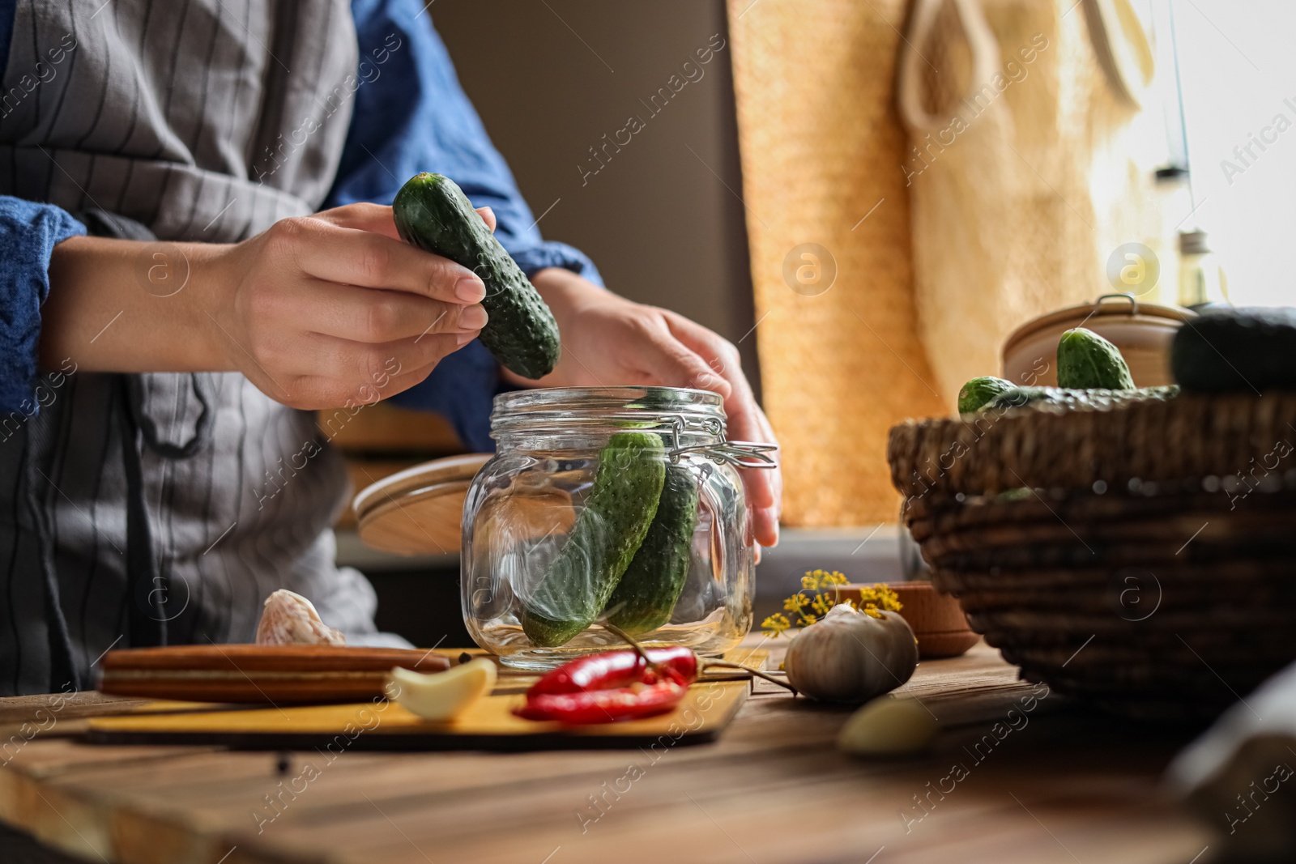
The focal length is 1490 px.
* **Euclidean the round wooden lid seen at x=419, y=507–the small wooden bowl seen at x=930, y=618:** 26 cm.
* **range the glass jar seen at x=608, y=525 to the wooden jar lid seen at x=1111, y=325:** 31 cm.
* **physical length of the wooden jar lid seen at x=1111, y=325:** 10 cm.
